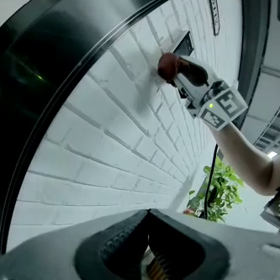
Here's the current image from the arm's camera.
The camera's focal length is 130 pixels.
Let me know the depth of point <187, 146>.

Around 76.4 centimetres.

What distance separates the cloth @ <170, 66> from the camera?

I'd estimate 25.1 centimetres.

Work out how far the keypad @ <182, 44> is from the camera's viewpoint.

About 31.4 centimetres.

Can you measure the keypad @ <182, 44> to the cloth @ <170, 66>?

Somewhere around 14.9 centimetres.

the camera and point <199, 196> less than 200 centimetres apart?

Yes.

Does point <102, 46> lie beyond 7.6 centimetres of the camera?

Yes.

